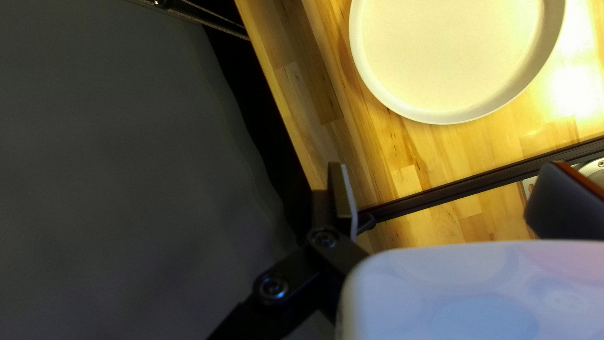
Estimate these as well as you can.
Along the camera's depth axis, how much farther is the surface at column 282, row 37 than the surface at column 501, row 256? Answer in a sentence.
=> The front-to-back separation from the surface at column 501, row 256 back to the surface at column 282, row 37 is 15.0 inches.
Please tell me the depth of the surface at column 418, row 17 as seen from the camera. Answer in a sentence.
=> Looking through the camera, the surface at column 418, row 17 is about 16.8 inches away.
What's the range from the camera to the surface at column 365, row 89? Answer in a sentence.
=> Relative to the camera, the surface at column 365, row 89 sits at a depth of 18.3 inches.
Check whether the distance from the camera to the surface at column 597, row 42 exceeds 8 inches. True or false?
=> True.
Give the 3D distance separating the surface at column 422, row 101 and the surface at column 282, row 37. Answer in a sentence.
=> The 3D distance between the surface at column 422, row 101 and the surface at column 282, row 37 comes to 8.2 inches.
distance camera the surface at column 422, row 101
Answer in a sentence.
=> The scene depth at the surface at column 422, row 101 is 18.0 inches.
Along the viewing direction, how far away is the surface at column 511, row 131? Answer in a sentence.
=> Relative to the camera, the surface at column 511, row 131 sits at a depth of 17.9 inches.
